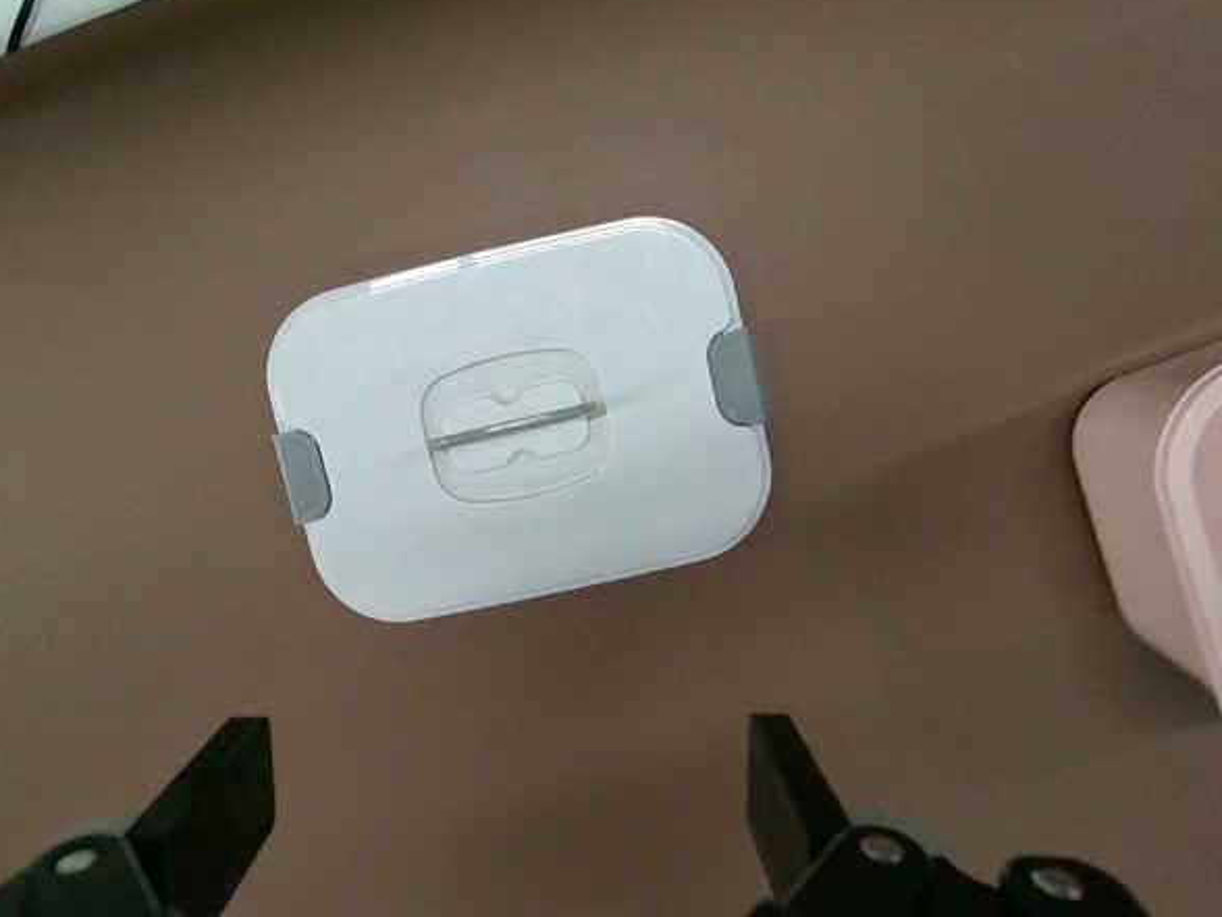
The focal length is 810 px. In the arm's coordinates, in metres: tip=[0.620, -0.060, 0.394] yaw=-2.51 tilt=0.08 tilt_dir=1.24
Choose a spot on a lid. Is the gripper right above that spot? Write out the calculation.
Lid: pixel (526, 418)
Going straight down, the gripper lands at: (585, 443)
Offset right in the image ≈ -0.039 m
Offset up in the image ≈ 0.016 m
Image right, in the arm's axes = (cos(yaw), sin(yaw)) = (cos(-2.51), sin(-2.51)) = (-0.807, -0.590)
Image up, in the arm's axes = (-sin(yaw), cos(yaw)) = (0.590, -0.807)
Move = offset right × image right + offset up × image up = -0.039 × (-0.807, -0.590) + 0.016 × (0.590, -0.807) = (0.041, 0.010) m
Target = tip + move = (0.620, -0.060) + (0.041, 0.010) = (0.661, -0.050) m
Distance to move = √(0.041² + 0.010²) = 0.042 m
Lined up (within 0.02 m)? 0.042 ≥ 0.02, so no
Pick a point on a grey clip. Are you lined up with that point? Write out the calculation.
Grey clip: pixel (296, 448)
Going straight down, the gripper lands at: (585, 443)
Offset right in the image ≈ -0.199 m
Offset up in the image ≈ -0.002 m
Image right, in the arm's axes = (cos(yaw), sin(yaw)) = (cos(-2.51), sin(-2.51)) = (-0.807, -0.590)
Image up, in the arm's axes = (-sin(yaw), cos(yaw)) = (0.590, -0.807)
Move = offset right × image right + offset up × image up = -0.199 × (-0.807, -0.590) + (-0.002) × (0.590, -0.807) = (0.159, 0.119) m
Target = tip + move = (0.620, -0.060) + (0.159, 0.119) = (0.779, 0.059) m
Distance to move = √(0.159² + 0.119²) = 0.199 m
Lined up (within 0.02 m)? 0.199 ≥ 0.02, so no
